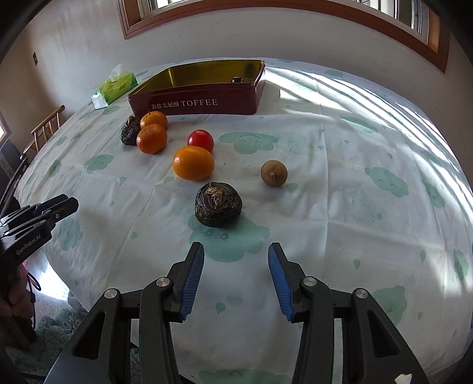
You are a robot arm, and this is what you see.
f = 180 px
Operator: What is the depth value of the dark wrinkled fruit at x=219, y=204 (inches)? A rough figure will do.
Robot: About 5 in.
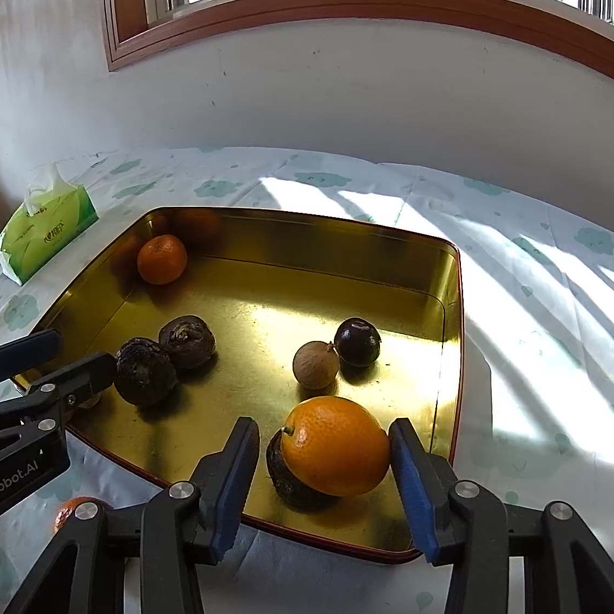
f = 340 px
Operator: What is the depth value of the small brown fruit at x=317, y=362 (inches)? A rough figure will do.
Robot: About 7 in.
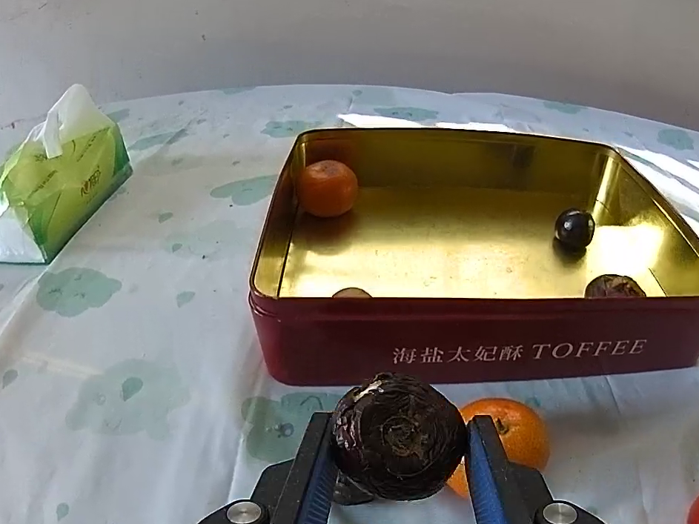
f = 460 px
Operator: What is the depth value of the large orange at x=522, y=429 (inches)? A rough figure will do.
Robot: About 6 in.
